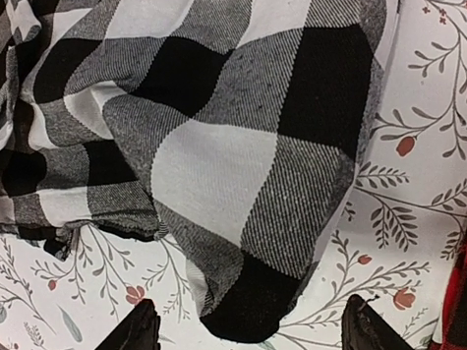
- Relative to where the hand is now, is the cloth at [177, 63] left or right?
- Left, I think.
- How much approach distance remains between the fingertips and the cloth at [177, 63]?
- About 83 millimetres, forward only.
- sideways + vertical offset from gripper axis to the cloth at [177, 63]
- It's 31 millimetres to the left and 58 millimetres up.
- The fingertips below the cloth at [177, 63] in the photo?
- Yes.
